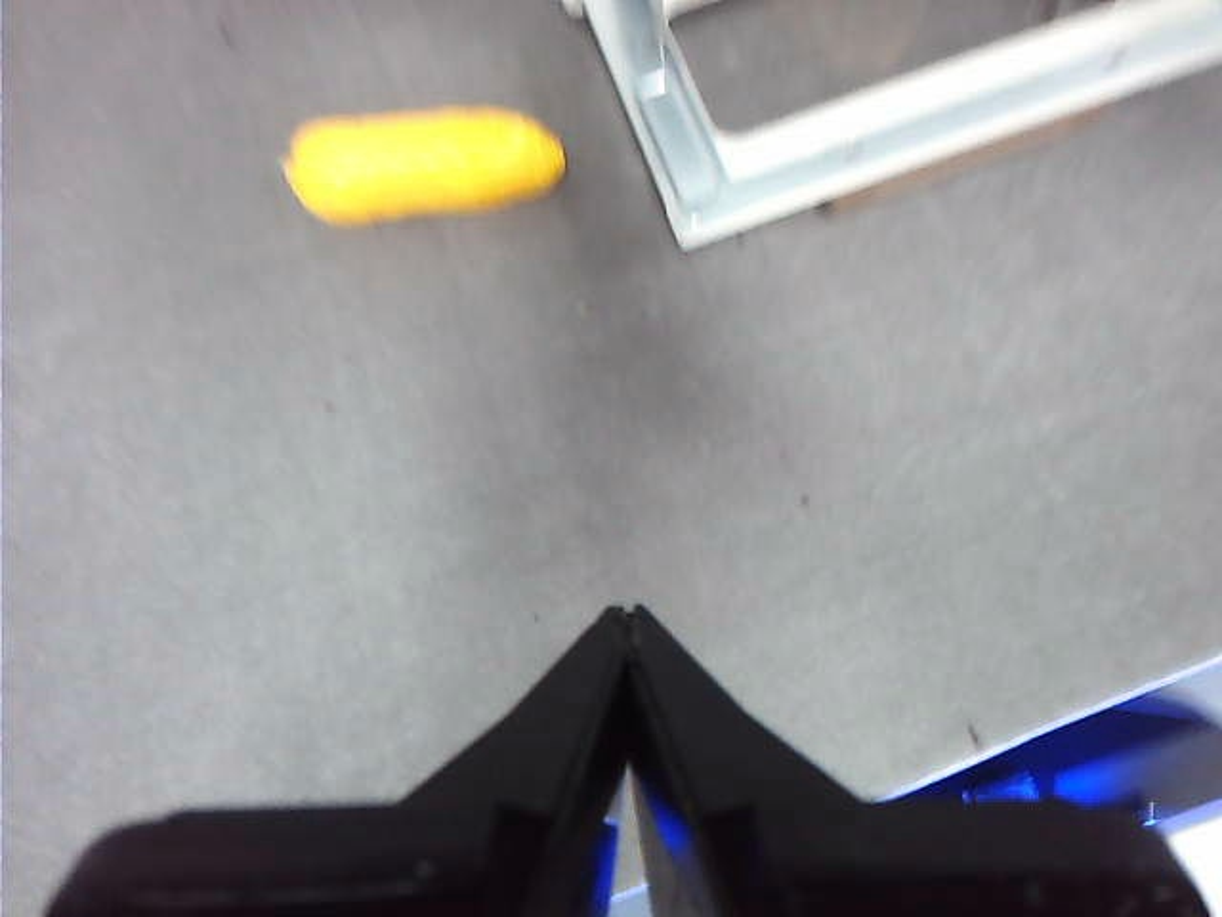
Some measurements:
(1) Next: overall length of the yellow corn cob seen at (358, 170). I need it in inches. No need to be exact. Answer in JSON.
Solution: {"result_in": 5}
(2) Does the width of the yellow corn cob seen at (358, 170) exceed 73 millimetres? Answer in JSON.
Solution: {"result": false}
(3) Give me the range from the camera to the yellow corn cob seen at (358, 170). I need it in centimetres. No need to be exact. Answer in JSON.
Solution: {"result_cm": 42}
